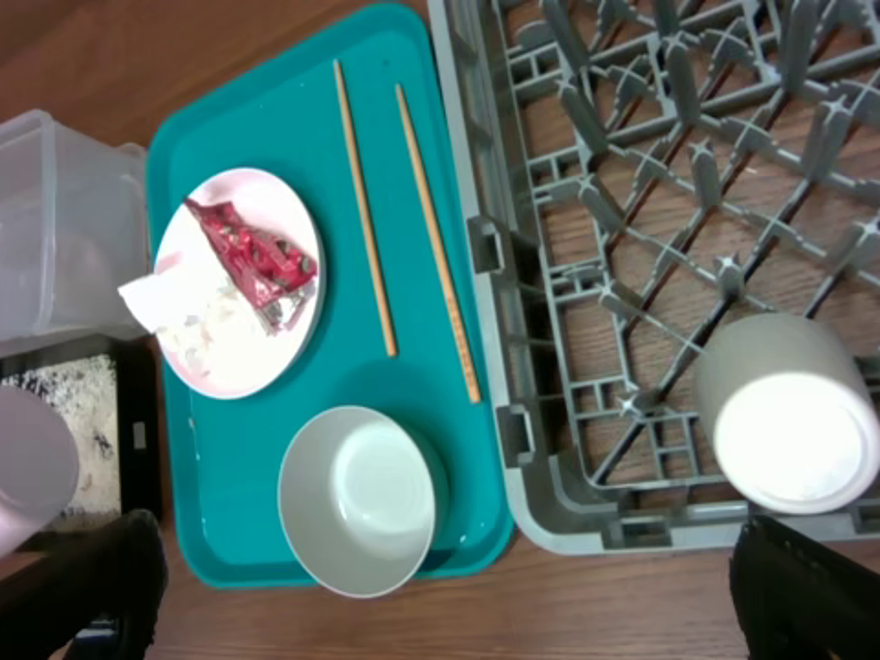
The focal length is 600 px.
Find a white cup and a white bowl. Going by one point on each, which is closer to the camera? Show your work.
White cup: at (783, 400), depth ≈ 20.5 cm
White bowl: at (360, 477), depth ≈ 42.6 cm
Depths: 20.5 < 42.6
Closer: white cup
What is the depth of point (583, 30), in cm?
37.6
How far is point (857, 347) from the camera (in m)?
0.299
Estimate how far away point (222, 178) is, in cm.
48.8
